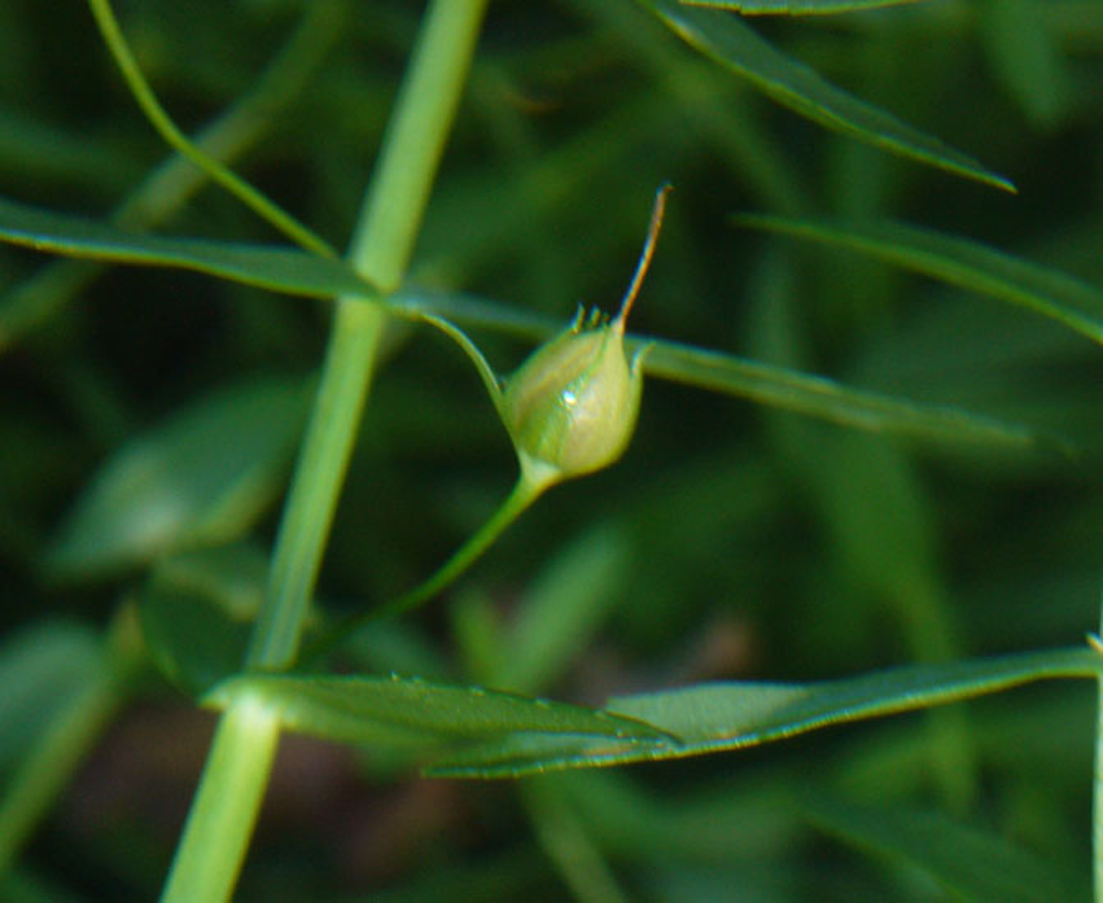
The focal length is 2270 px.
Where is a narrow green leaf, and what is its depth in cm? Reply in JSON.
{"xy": [757, 378], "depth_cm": 8.8}
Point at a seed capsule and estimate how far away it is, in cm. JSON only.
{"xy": [580, 389], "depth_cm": 7.1}
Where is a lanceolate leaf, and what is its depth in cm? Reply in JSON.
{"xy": [775, 708], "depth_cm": 7.2}
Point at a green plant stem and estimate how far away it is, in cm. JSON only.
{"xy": [443, 572], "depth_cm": 7.6}
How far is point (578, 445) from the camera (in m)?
0.072
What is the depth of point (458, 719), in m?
0.070
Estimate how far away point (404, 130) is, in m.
0.084
